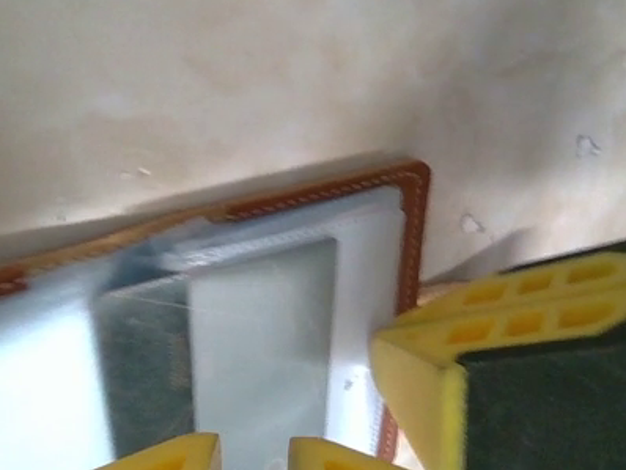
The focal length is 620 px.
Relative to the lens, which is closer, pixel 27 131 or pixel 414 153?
pixel 27 131

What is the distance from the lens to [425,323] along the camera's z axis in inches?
5.95

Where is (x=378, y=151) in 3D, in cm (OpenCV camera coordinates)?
(1.5, -2.0, 15.2)

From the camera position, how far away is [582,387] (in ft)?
0.37

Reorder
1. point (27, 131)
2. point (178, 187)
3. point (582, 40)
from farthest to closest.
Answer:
point (582, 40), point (178, 187), point (27, 131)

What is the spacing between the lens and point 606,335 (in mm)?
112

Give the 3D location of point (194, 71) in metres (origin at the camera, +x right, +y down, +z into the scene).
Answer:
(-0.022, -0.031, 0.115)

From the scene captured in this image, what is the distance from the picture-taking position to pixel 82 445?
4.82 inches

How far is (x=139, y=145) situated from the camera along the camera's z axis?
0.375 feet

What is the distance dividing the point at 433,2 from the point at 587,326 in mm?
78

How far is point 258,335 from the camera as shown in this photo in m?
0.14

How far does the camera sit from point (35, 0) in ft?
0.31

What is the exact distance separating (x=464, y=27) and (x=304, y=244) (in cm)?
6.7

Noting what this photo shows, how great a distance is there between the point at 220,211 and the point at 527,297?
0.07 m

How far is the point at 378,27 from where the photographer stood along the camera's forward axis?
137mm

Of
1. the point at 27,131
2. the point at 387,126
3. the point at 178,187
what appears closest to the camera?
the point at 27,131

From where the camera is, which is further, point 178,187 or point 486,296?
point 486,296

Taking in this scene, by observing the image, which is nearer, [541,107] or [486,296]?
[486,296]

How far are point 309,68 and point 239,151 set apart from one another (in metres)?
0.02

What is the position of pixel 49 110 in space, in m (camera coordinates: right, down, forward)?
(-0.045, -0.021, 0.102)

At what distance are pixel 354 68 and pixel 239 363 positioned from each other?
7.0cm

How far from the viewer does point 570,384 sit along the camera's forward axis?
11.3cm
